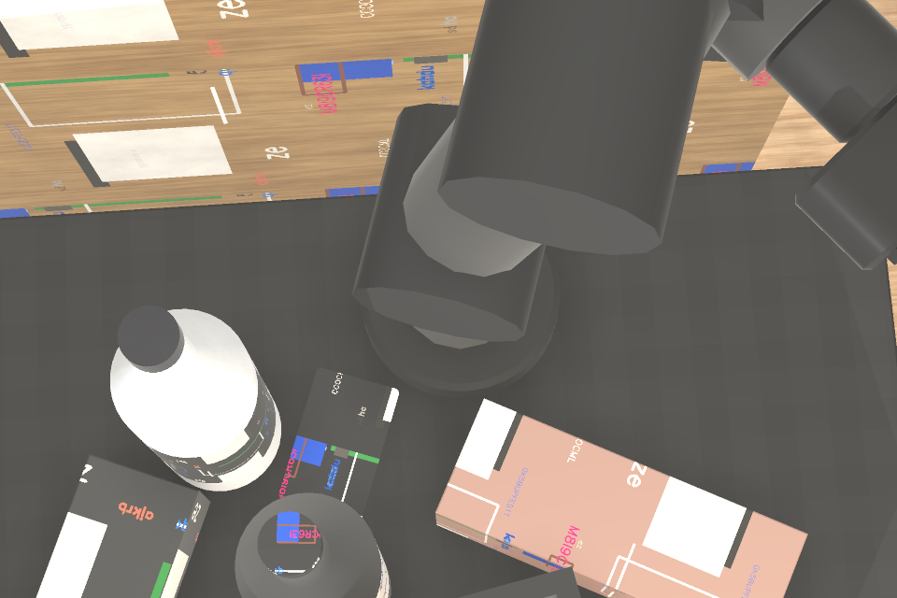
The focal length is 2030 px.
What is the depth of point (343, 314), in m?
1.286
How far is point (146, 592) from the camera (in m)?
1.192
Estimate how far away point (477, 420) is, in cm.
119.9
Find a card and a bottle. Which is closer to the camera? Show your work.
Card: pixel (340, 438), depth: about 126.8 cm
Bottle: pixel (309, 552), depth: about 95.4 cm
Compare the depths: 95.4 < 126.8
Answer: bottle
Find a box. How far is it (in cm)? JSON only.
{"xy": [608, 517], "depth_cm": 118.7}
